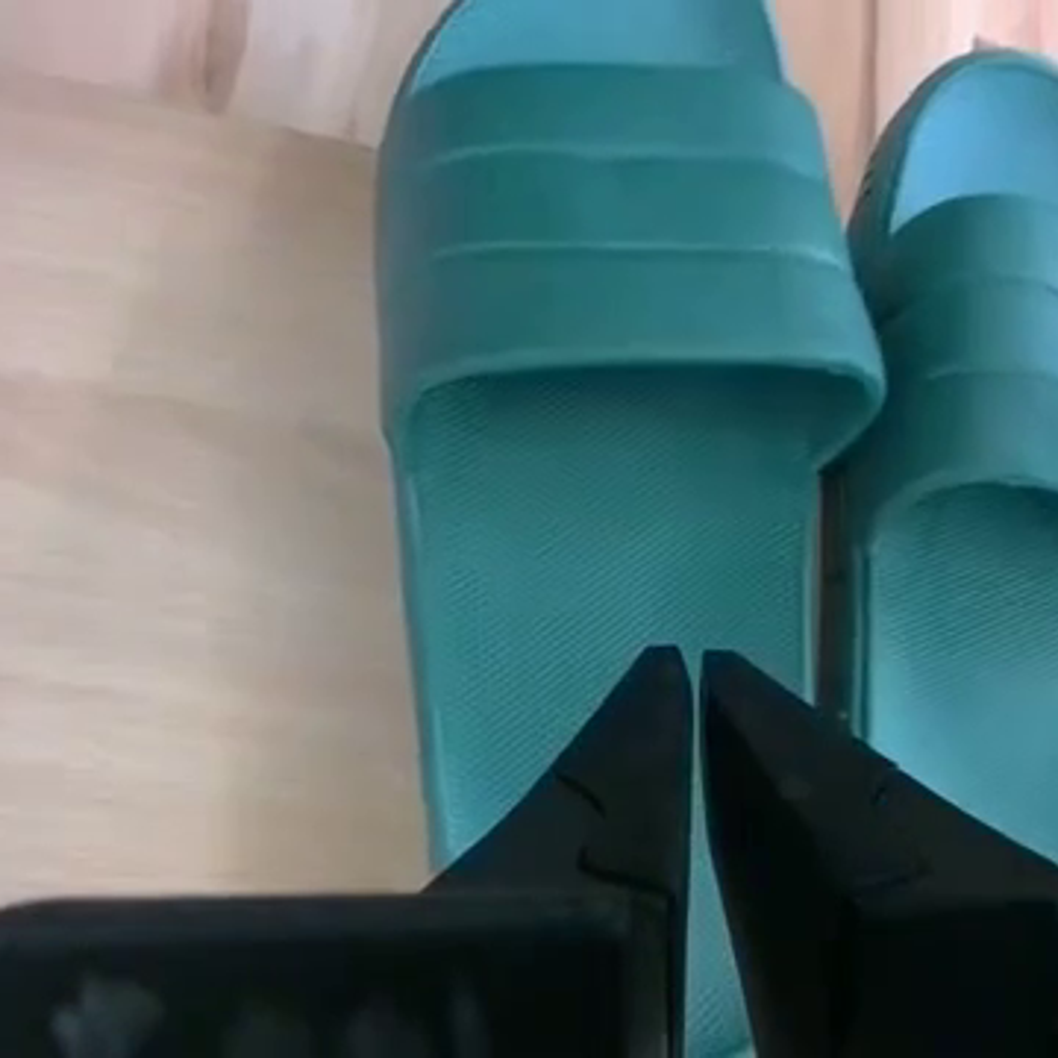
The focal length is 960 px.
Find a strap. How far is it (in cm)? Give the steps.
Position in the image: (612, 236)
Edge pixels: (379, 256), (846, 262)
Apparent size = sqrt((846 - 379)^2 + (262 - 256)^2) = 467 px
Actual size ≈ 9.6 cm
Distance = focal length * actual size / apparent size = 960 * 9.6 / 467 = 19.7 cm
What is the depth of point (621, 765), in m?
0.076
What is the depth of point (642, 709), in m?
0.088
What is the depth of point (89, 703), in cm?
19.9
